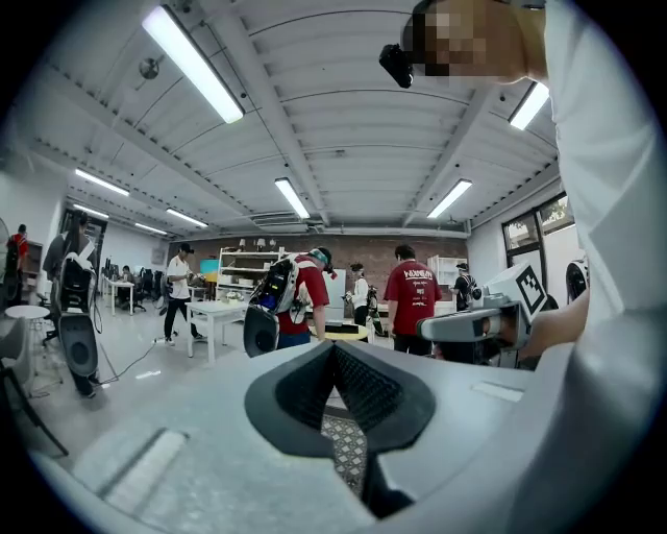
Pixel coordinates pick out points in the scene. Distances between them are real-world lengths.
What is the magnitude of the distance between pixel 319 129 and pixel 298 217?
7.351 feet

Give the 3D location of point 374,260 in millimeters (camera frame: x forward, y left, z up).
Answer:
(3926, -1086, 110)

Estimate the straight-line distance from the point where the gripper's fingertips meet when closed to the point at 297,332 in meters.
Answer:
1.190

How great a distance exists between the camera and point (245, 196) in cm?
293.4

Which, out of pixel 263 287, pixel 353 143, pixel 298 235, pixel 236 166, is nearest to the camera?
pixel 263 287

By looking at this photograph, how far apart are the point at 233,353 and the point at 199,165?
3.059 metres

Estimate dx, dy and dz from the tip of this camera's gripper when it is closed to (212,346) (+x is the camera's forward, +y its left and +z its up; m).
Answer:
(1.391, 1.466, -0.948)

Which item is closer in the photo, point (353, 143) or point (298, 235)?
point (353, 143)

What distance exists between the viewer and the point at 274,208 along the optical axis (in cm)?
349.1

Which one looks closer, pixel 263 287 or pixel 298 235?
pixel 263 287

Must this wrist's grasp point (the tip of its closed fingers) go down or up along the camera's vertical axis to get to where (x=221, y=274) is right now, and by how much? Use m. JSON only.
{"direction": "down", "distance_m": 0.238}

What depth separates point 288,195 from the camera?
230.3 centimetres

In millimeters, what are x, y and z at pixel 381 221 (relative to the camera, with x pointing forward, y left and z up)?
(3964, -1316, 1136)

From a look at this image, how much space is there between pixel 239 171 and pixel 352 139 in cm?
185.4

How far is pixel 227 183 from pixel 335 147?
2.067 meters

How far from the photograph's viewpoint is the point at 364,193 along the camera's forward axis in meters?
2.820

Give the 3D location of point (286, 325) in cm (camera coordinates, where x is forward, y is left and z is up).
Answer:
(112.6, 35.2, -47.0)

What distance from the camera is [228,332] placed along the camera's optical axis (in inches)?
111.49

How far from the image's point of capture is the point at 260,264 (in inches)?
167.95

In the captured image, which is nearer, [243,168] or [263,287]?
[263,287]

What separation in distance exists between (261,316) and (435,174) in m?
2.799

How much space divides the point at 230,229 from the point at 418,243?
563.7 cm

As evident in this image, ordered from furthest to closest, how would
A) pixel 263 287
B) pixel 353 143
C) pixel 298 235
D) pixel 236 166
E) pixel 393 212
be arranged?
pixel 298 235 > pixel 393 212 > pixel 236 166 > pixel 353 143 > pixel 263 287

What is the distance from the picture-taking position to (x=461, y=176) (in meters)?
1.909

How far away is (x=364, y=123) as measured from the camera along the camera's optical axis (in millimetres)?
1373

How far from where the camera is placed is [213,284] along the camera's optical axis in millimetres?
4199

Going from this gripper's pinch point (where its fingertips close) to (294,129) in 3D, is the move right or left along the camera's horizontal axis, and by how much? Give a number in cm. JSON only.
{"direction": "left", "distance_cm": 44.9}
